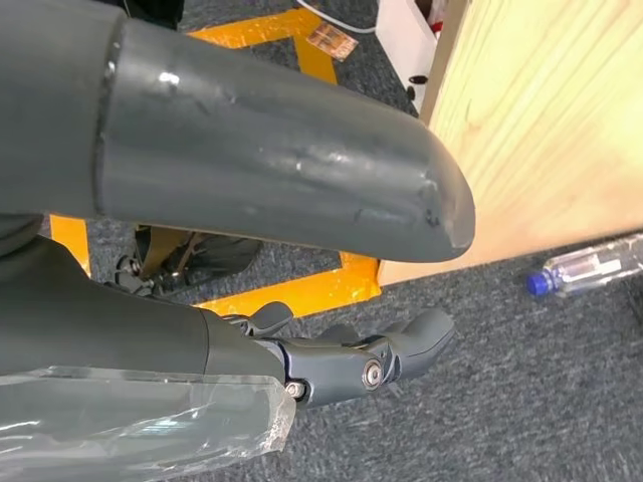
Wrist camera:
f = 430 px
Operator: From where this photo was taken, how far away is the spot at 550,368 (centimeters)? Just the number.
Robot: 59.5
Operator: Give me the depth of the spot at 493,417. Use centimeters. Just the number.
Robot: 58.3
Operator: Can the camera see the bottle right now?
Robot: yes
